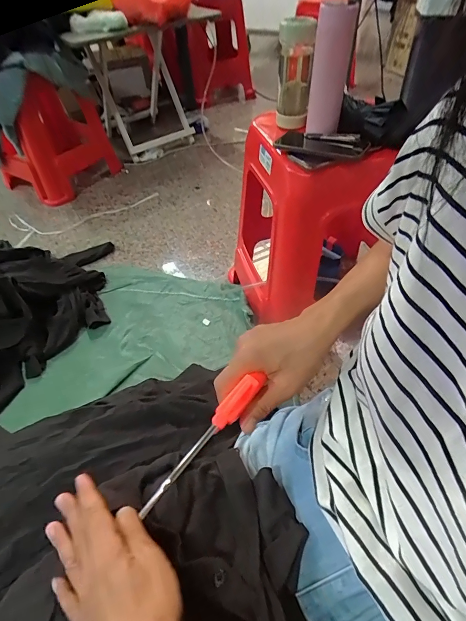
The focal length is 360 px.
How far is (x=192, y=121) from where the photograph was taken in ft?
5.281

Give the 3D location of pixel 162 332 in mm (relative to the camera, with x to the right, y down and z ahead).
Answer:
(-194, 62, 999)

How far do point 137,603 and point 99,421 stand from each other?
388 millimetres

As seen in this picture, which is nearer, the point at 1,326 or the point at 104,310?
the point at 1,326

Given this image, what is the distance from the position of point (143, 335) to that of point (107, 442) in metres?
0.452

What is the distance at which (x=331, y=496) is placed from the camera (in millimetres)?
300

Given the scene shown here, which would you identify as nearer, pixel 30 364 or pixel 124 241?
pixel 30 364

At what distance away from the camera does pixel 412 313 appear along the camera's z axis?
248 mm

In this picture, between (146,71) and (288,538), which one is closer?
(288,538)

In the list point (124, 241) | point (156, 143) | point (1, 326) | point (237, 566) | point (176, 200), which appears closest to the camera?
point (237, 566)

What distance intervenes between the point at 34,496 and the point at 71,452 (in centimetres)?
7.4

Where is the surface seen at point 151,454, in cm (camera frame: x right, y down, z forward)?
(-13.0, 23.1, 57.6)

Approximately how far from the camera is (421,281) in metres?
0.242

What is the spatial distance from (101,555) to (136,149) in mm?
1518

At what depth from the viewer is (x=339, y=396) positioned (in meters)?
0.345

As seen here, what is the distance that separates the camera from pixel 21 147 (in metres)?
1.237

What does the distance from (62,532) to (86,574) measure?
0.058 m

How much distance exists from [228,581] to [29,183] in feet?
5.101

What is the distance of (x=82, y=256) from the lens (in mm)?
1191

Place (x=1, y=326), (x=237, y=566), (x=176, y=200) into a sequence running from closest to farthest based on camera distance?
(x=237, y=566)
(x=1, y=326)
(x=176, y=200)

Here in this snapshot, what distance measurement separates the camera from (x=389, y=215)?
32.7 centimetres

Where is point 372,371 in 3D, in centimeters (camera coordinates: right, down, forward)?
(10.8, 4.7, 27.8)

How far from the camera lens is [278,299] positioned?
2.490 feet
